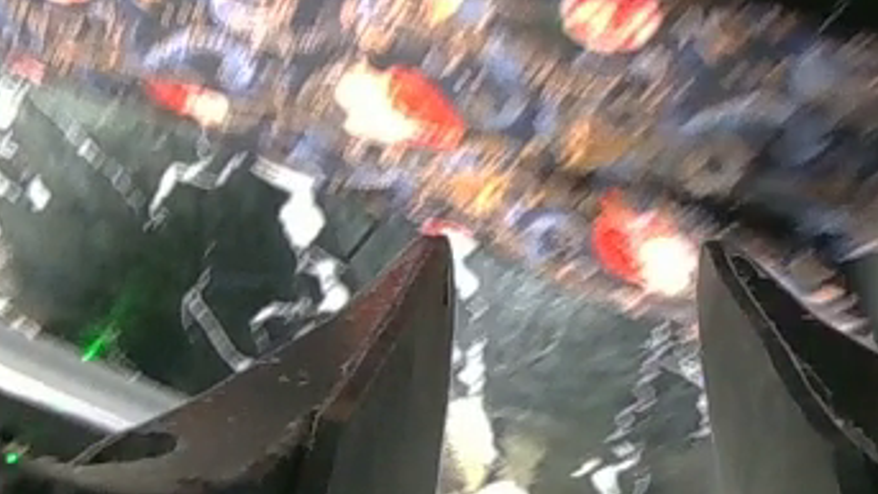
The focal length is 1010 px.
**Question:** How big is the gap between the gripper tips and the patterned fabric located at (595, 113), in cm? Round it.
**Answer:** 2

